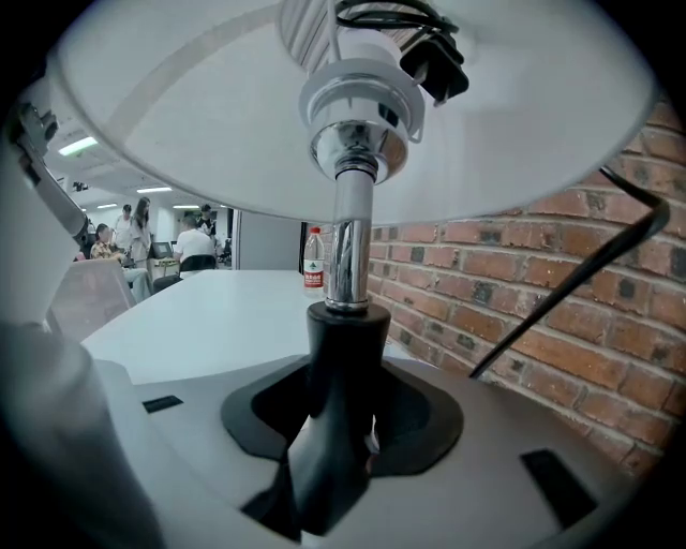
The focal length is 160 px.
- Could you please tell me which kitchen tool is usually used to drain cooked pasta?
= A colander
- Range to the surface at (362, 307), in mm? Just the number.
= 68
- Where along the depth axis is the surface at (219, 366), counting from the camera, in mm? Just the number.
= 173
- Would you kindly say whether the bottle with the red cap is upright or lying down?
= Upright
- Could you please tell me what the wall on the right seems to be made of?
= Reddish bricks
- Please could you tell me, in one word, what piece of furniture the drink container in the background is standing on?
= Table
